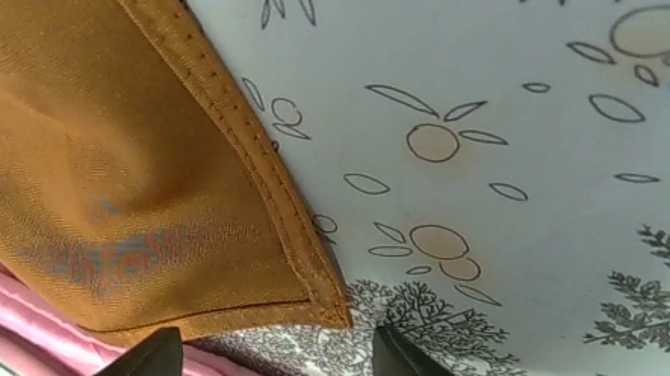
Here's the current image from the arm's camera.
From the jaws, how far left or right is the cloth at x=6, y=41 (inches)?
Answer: 2.0 inches left, approximately.
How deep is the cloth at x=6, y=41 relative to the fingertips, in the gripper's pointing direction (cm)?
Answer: 2.3 centimetres.
